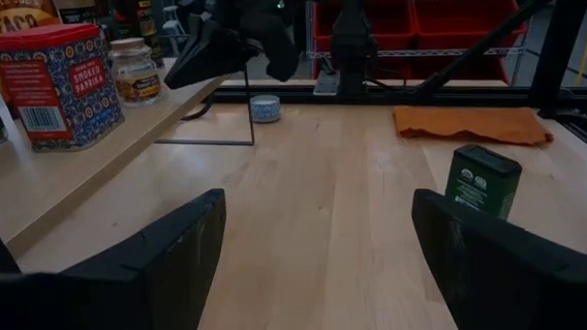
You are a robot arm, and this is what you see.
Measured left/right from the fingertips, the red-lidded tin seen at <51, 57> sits 7 inches left.
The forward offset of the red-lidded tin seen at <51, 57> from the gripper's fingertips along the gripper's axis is 5 inches.
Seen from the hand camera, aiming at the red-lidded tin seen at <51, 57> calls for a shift up.
